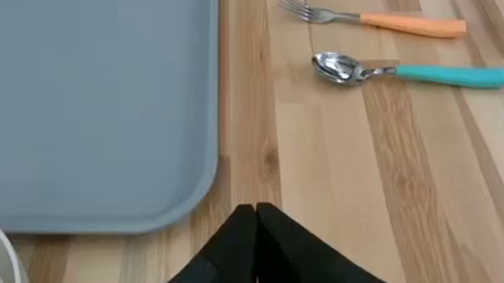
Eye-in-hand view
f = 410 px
Operator: Is there more horizontal room between the handle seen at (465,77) and the right edge of the photo than between it and the left edge?
Robot: no
Operator: Assuming grippers parked at each side edge of the image and the closer one picks things up, will the right gripper pick up the handle?
Robot: yes
Operator: To push the tray seen at (30,113) off the farther of the photo's left and right edges, which side of it do I poke, left or right?
Robot: left
